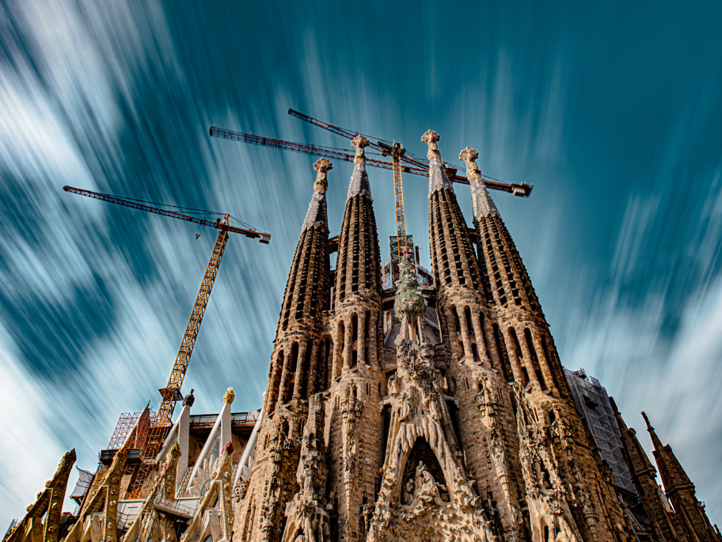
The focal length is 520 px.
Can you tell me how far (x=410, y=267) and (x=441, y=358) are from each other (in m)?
6.57

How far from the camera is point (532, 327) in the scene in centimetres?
2942

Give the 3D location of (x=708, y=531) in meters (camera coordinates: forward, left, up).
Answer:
(30.66, -20.61, -15.44)

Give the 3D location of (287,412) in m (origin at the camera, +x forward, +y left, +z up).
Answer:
(27.77, 3.88, -7.50)

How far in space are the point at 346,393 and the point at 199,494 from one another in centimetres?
1708

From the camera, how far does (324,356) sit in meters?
31.9

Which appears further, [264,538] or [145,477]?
[145,477]

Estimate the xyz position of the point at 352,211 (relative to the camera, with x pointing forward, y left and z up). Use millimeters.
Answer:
(40548, 637, 4637)

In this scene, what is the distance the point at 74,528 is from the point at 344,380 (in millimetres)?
15341

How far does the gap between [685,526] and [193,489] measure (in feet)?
104

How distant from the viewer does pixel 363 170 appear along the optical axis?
1775 inches

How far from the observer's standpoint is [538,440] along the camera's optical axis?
77.9 feet

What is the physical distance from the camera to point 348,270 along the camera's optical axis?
115 feet

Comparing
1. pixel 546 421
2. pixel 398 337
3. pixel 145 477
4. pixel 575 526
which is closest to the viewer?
pixel 575 526

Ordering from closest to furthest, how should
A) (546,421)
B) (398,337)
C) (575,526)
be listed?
(575,526), (546,421), (398,337)

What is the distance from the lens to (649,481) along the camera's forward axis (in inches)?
1257

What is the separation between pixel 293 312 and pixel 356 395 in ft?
24.9

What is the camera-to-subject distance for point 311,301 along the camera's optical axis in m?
33.6

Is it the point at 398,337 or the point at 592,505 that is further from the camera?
the point at 398,337

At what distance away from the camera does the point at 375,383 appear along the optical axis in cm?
2890

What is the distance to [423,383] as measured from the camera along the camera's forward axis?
26808mm

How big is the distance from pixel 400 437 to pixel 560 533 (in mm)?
7971

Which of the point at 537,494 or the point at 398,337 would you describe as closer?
the point at 537,494
